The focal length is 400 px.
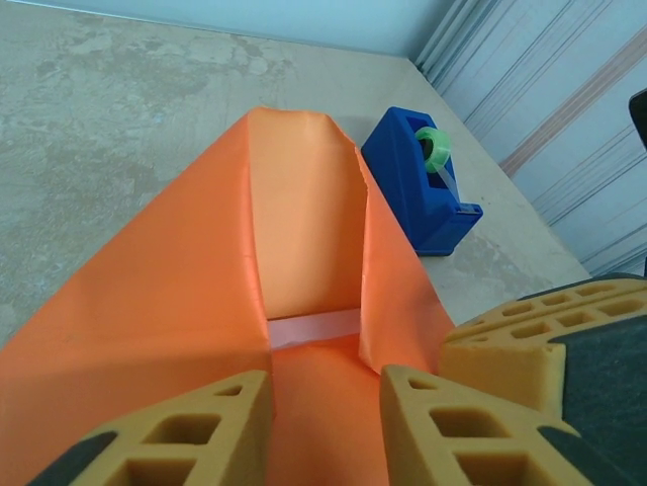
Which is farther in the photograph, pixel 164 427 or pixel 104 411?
pixel 104 411

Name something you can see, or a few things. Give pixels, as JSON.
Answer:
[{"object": "gift box", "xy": [313, 329]}]

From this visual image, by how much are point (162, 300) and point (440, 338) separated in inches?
3.87

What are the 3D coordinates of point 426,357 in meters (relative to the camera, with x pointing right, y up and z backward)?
(0.037, -0.041, -0.137)

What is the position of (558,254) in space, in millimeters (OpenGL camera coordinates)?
(322, -19, -526)

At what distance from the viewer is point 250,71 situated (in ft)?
1.53

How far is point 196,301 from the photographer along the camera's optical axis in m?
0.11

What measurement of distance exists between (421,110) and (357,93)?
11.4 cm

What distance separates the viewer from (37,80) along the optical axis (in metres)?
0.33

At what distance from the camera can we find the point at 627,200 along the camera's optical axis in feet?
1.81

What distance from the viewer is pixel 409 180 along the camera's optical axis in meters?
0.39

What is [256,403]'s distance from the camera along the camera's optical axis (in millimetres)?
78

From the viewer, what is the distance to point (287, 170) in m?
0.12

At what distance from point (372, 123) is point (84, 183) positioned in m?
0.35

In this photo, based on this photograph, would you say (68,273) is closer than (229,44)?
Yes

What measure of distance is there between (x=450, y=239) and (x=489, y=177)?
0.23 m

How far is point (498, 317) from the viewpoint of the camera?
5.10 inches

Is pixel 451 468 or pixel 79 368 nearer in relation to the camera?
pixel 451 468
